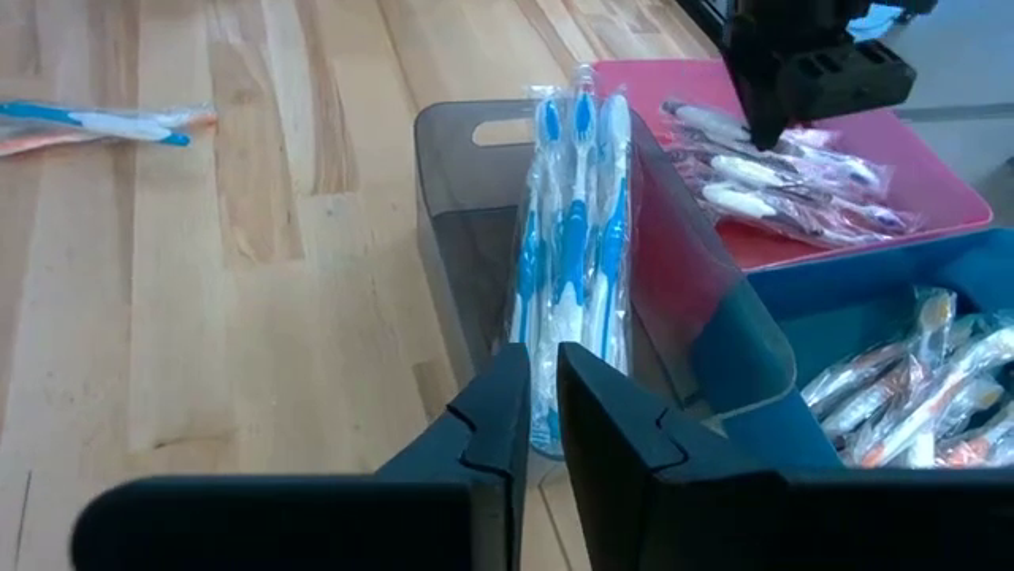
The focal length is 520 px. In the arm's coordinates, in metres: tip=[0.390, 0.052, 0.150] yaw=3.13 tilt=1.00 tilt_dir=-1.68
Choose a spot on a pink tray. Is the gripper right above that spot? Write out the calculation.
Pink tray: pixel (930, 192)
Where the gripper would land: (477, 526)
Gap right in the picture: about 0.330 m
Gap up in the picture: about 0.232 m
Picture right, in the arm's axes = (cos(yaw), sin(yaw)) = (cos(3.13), sin(3.13)) = (-1.000, 0.012)
Picture up, in the arm's axes = (-sin(yaw), cos(yaw)) = (-0.012, -1.000)
Move = gap right * picture right + gap up * picture up = 0.330 * (-1.000, 0.012) + 0.232 * (-0.012, -1.000) = (-0.333, -0.228) m
Goal = tip + move = (0.390, 0.052) + (-0.333, -0.228) = (0.057, -0.176) m
Distance to move = sqrt((-0.333)^2 + (-0.228)^2) = 0.404 m
Lined up (within 0.02 m)? 0.404 >= 0.02, so no
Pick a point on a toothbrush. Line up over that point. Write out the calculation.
Toothbrush: pixel (103, 124)
Where the gripper would land: (477, 526)
Gap right in the picture: about -0.240 m
Gap up in the picture: about 0.213 m
Picture right, in the arm's axes = (cos(yaw), sin(yaw)) = (cos(3.13), sin(3.13)) = (-1.000, 0.012)
Picture up, in the arm's axes = (-sin(yaw), cos(yaw)) = (-0.012, -1.000)
Move = gap right * picture right + gap up * picture up = -0.240 * (-1.000, 0.012) + 0.213 * (-0.012, -1.000) = (0.237, -0.216) m
Goal = tip + move = (0.390, 0.052) + (0.237, -0.216) = (0.627, -0.164) m
Distance to move = sqrt(0.237^2 + (-0.216)^2) = 0.321 m
Lined up already (within 0.02 m)? 0.321 >= 0.02, so no
